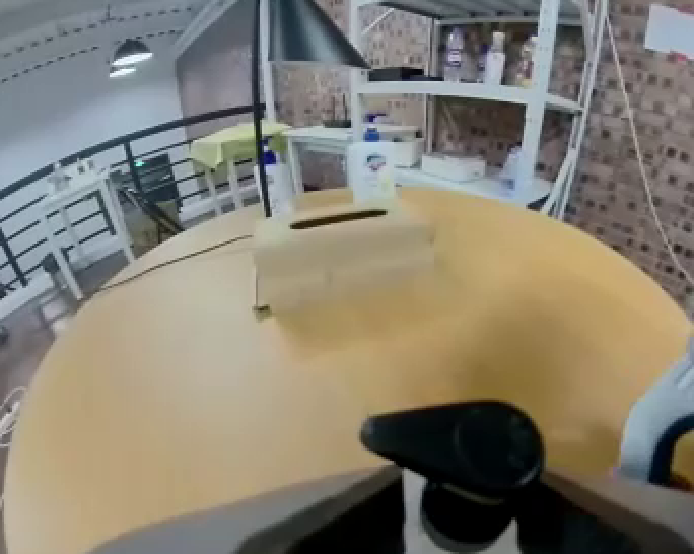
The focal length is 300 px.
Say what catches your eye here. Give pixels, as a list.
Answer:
- dark lamp [283, 3]

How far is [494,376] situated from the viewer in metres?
0.257

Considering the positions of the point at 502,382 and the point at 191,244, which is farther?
the point at 191,244

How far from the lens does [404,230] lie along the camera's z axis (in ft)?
1.281

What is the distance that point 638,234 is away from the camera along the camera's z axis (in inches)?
40.37

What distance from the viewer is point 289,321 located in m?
0.376

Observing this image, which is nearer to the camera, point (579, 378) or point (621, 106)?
point (579, 378)

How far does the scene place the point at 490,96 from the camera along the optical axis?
36.44 inches

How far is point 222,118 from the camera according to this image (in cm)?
354.2

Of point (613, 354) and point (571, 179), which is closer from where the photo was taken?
point (613, 354)

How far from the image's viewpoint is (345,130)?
199.4 cm

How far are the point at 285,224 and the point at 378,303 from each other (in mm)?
161

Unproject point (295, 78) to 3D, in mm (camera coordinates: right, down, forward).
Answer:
(-612, -1991, 2980)

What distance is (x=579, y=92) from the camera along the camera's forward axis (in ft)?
3.481

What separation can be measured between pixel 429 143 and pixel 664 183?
4.663ft

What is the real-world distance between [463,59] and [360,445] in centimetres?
141.3

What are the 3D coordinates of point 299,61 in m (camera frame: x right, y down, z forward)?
(-0.078, -0.285, 0.387)

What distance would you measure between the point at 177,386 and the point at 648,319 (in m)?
0.583
